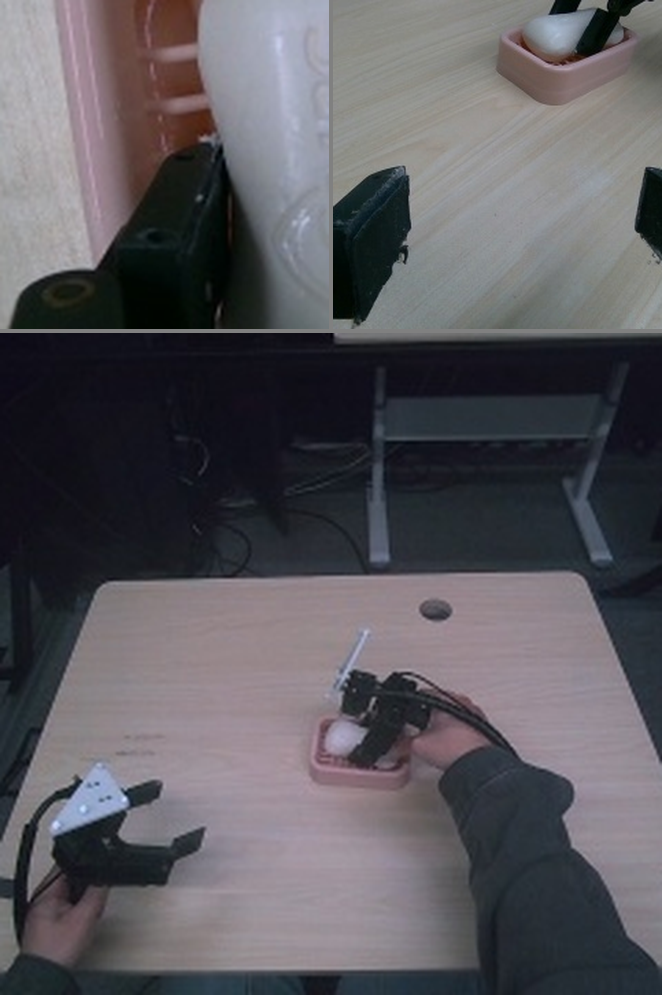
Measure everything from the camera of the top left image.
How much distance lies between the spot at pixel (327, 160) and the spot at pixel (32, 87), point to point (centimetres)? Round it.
9 centimetres

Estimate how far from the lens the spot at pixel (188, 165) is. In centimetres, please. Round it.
9 centimetres

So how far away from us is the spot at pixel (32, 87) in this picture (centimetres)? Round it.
14 centimetres

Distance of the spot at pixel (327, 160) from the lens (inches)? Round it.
3 inches

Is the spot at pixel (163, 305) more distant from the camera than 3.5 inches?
no

